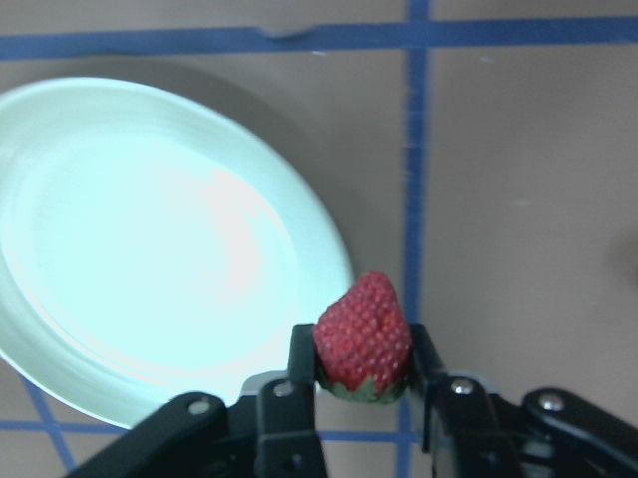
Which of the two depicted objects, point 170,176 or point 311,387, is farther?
point 170,176

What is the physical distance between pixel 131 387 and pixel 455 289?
0.626ft

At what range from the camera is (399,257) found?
23.2cm

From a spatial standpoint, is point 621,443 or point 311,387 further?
point 311,387

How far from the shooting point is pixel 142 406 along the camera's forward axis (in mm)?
268

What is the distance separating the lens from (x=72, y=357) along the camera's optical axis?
10.39 inches

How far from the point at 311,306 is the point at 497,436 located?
15.2cm

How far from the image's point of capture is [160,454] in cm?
9.0

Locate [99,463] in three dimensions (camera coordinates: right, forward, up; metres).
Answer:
(-0.043, 0.087, -0.042)

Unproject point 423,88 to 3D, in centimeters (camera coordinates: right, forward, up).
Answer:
(4.0, 19.3, 6.2)

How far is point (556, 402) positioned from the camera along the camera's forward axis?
103 millimetres

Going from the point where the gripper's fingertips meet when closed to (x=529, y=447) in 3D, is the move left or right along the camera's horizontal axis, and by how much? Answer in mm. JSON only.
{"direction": "right", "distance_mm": 32}

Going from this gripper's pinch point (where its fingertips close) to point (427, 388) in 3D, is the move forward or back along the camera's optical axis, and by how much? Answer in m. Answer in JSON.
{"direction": "back", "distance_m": 0.041}

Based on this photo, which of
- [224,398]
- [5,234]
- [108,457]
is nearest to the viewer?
[108,457]

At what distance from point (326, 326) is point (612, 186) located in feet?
0.508

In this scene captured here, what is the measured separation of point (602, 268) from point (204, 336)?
0.207m

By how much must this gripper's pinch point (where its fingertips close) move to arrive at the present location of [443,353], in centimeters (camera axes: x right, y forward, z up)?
(5.3, 10.1, -2.6)

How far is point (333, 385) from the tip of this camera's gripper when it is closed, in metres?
0.031

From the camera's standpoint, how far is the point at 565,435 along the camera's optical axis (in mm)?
95

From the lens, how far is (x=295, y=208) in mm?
210

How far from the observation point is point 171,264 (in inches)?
9.21

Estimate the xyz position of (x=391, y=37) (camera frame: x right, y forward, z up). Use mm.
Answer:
(25, 184, 79)

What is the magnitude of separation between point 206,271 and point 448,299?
0.125 meters

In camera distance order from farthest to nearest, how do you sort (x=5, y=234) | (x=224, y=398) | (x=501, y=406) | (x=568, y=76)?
(x=224, y=398) > (x=5, y=234) > (x=568, y=76) > (x=501, y=406)

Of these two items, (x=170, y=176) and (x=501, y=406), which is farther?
(x=170, y=176)

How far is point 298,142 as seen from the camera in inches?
8.14

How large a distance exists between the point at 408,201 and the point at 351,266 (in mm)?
44
